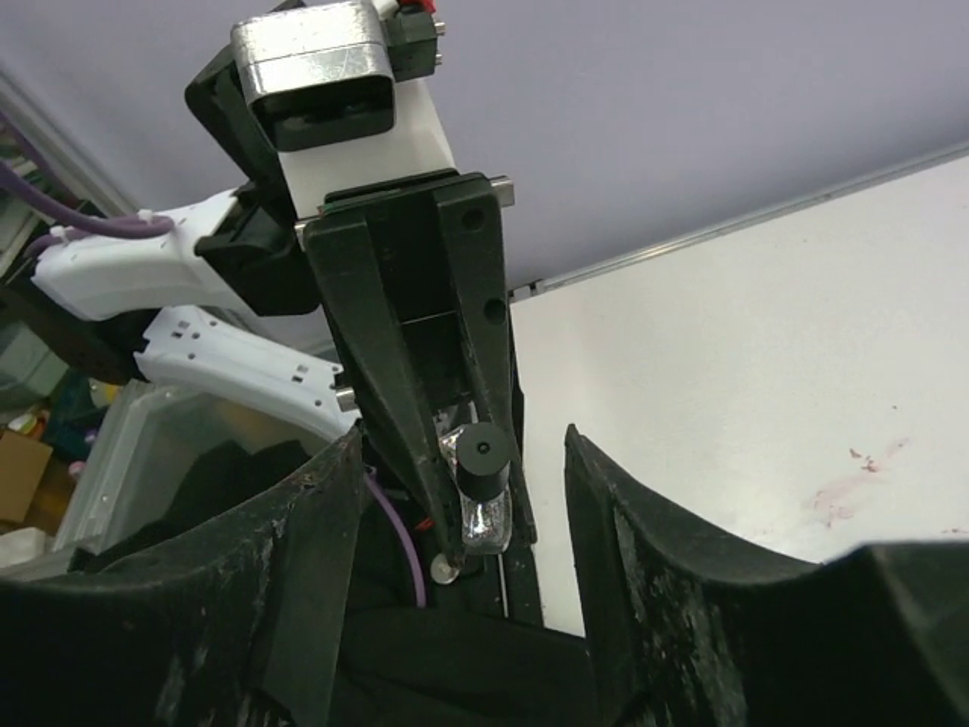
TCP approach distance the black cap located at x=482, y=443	0.011 m
